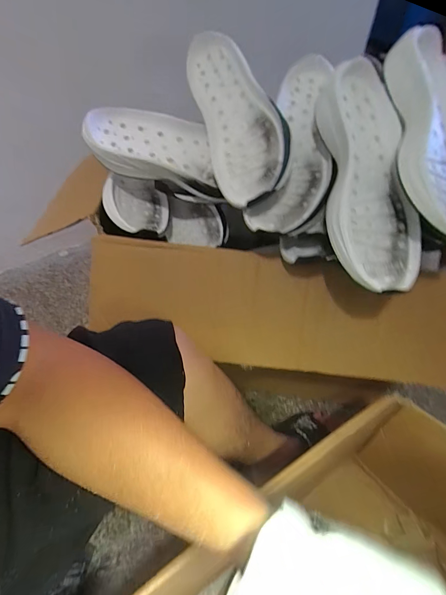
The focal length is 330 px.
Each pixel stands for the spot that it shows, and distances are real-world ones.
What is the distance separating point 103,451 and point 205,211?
1.513 feet

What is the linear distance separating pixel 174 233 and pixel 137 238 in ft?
0.37

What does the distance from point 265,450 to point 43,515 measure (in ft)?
1.18

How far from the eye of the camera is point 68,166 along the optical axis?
614mm

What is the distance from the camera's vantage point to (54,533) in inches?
12.05

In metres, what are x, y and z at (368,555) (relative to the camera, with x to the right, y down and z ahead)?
(0.102, 0.181, 0.232)

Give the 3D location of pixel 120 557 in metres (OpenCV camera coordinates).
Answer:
(-0.191, 0.486, 0.618)

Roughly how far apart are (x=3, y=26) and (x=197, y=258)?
342mm

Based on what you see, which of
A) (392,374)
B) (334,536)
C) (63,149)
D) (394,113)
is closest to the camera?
(334,536)

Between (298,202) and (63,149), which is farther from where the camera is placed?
(63,149)

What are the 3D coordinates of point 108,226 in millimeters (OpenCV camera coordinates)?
(-181, -112, 524)

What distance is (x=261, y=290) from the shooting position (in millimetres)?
509

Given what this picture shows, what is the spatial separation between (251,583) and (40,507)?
211 millimetres

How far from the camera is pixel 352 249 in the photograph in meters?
0.39

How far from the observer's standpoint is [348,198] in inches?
16.16

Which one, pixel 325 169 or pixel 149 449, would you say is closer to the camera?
pixel 149 449

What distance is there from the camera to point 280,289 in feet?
1.65

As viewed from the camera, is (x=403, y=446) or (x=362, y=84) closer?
(x=362, y=84)

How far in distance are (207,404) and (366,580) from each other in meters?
0.22

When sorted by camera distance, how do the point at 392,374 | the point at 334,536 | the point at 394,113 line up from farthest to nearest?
the point at 392,374 → the point at 394,113 → the point at 334,536

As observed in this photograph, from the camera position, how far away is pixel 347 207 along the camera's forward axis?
1.336ft

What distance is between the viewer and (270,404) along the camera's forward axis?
81.8 centimetres

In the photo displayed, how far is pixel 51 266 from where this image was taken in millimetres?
1092
